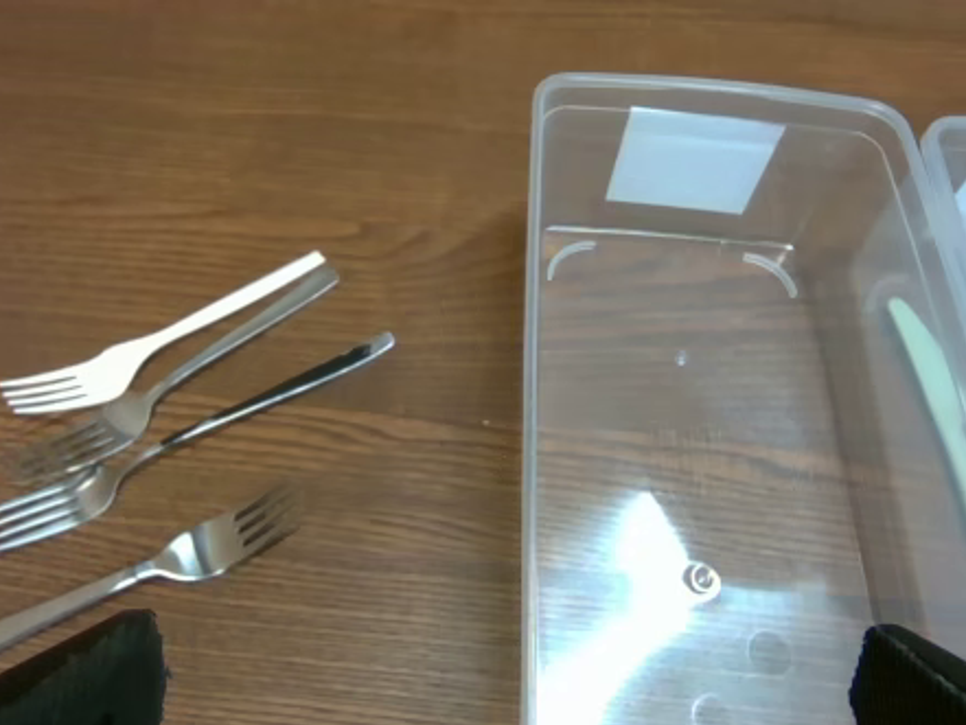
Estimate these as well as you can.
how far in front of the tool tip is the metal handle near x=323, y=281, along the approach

30.7 cm

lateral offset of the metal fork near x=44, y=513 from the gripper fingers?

21.0 cm to the left

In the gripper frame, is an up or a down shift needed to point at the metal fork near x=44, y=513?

Down

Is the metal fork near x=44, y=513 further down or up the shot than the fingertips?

Up

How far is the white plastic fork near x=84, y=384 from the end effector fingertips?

32.9 cm

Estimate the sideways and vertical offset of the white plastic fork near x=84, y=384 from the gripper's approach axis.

21.0 cm to the left; 7.5 cm down

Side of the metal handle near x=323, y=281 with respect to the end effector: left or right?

Left

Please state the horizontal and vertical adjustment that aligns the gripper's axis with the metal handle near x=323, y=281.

10.4 cm to the left; 4.3 cm down

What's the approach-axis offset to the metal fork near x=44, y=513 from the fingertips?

19.1 cm

